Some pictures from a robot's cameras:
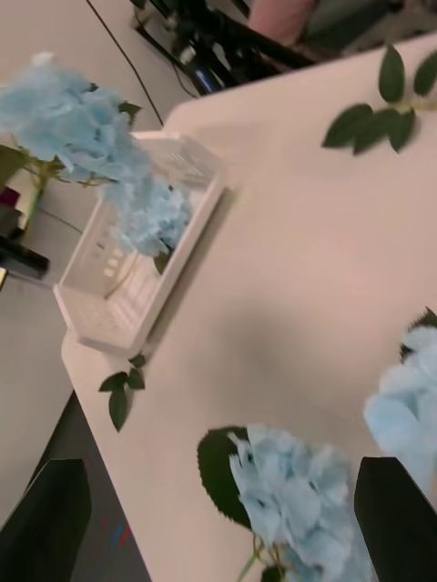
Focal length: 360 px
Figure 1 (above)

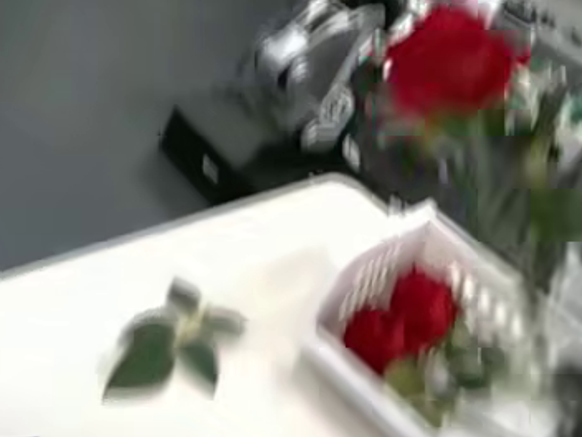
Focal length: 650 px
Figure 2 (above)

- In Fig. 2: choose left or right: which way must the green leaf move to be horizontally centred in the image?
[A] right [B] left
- [A]
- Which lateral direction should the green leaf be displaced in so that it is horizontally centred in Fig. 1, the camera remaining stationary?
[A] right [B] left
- [B]
